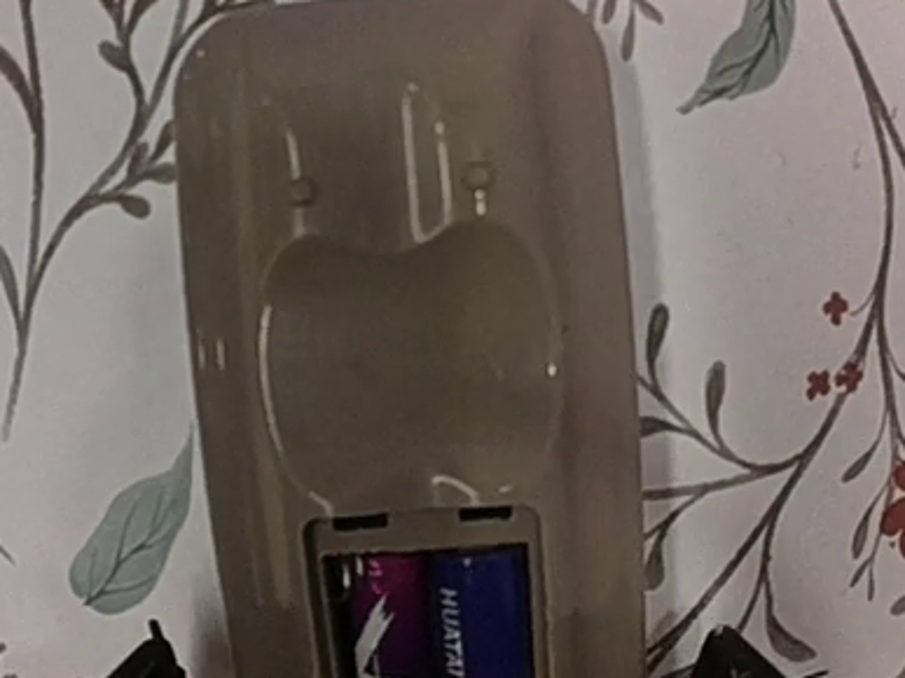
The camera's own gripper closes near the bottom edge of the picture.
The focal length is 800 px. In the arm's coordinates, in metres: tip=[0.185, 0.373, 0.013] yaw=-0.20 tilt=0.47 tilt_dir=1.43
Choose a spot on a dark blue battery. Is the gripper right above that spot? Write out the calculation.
Dark blue battery: pixel (482, 599)
Spot straight below the gripper: (437, 676)
Offset right in the picture ≈ 0.005 m
Offset up in the picture ≈ 0.017 m
Picture right, in the arm's axes = (cos(yaw), sin(yaw)) = (cos(-0.20), sin(-0.20)) = (0.980, -0.199)
Picture up, in the arm's axes = (-sin(yaw), cos(yaw)) = (0.199, 0.980)
Move = offset right * picture right + offset up * picture up = 0.005 * (0.980, -0.199) + 0.017 * (0.199, 0.980) = (0.008, 0.016) m
Target = tip + move = (0.185, 0.373) + (0.008, 0.016) = (0.193, 0.389) m
Length of the move = sqrt(0.008^2 + 0.016^2) = 0.018 m
Lined up (within 0.02 m)? 0.018 < 0.02, so yes
